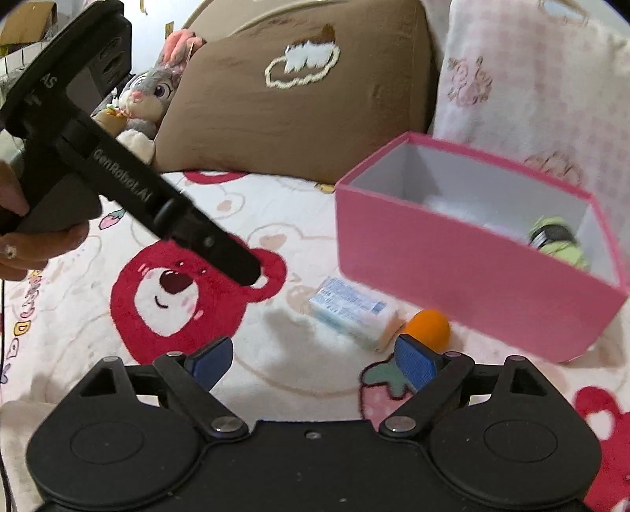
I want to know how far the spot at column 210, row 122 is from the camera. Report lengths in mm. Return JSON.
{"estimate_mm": 510}
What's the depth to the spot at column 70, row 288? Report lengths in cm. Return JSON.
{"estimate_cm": 32.6}
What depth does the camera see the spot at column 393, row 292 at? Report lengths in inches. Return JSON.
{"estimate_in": 11.4}
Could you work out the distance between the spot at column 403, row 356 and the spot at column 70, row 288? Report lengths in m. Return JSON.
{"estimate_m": 0.450}
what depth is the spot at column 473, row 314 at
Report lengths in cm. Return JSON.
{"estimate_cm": 24.3}
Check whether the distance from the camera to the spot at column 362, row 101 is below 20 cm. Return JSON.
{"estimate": false}
